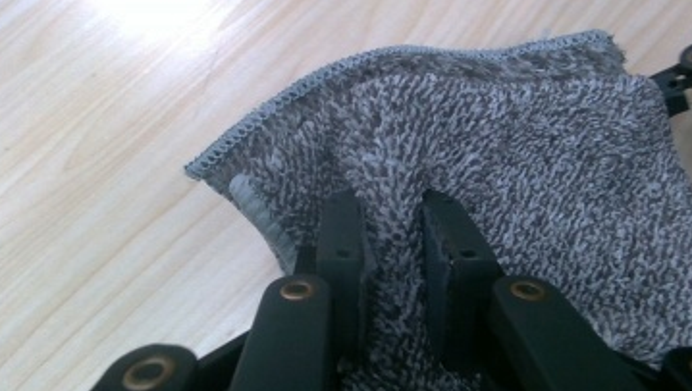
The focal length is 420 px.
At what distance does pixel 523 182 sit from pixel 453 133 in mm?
25

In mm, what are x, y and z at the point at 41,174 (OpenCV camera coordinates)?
(-140, -10, 192)

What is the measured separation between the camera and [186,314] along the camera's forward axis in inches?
6.61

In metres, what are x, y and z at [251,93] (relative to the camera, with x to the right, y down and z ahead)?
(-0.045, -0.049, 0.200)

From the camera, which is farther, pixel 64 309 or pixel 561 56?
pixel 64 309

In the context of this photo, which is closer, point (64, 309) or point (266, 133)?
point (266, 133)

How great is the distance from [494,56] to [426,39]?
0.06m

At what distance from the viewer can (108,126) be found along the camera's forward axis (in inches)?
7.82

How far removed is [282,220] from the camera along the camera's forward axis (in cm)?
11.0

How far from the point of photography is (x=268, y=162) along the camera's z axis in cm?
11.4

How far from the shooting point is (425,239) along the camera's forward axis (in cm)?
9.7

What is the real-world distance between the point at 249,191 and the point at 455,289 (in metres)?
0.06

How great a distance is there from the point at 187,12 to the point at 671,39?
0.797 feet

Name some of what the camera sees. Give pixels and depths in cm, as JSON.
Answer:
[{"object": "grey terry cloth", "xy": [521, 187], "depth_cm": 12.2}]

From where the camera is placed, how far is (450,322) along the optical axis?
0.08 meters

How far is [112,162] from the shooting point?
7.56 inches

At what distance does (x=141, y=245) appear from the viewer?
0.18 m

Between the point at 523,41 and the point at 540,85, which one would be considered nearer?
the point at 540,85
